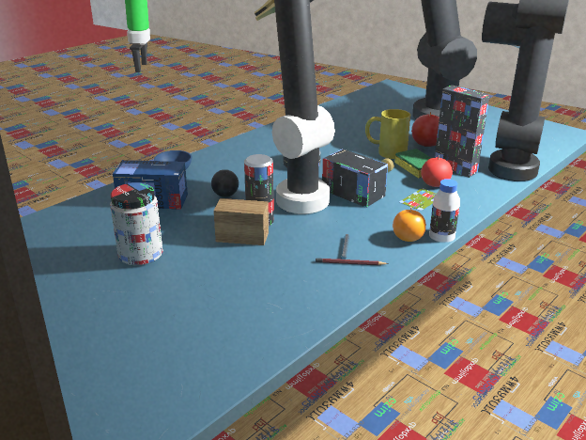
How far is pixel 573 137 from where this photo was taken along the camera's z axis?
1.615 m

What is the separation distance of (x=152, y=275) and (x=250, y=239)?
18.7 centimetres

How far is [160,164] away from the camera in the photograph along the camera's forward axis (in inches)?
50.82

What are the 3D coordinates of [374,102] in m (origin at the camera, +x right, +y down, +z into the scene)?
(0.235, -0.341, 1.844)

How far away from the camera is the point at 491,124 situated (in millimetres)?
1692

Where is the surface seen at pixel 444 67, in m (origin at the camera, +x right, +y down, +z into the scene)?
(0.381, -0.384, 1.600)

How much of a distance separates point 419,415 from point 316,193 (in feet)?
3.224

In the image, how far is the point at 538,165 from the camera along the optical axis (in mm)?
1396

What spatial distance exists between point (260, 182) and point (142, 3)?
1.925 feet

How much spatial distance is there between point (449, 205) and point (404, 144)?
1.246 feet

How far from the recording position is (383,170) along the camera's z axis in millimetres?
1293

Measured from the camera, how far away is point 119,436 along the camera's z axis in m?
0.787

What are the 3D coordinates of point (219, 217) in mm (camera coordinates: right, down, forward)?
(-132, -4, 1151)

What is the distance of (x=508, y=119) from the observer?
53.81 inches

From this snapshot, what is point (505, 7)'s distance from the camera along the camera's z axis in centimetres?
129.4

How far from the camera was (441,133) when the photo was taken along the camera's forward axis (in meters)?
1.417

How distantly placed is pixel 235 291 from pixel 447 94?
26.07 inches

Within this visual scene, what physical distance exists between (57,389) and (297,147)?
707mm
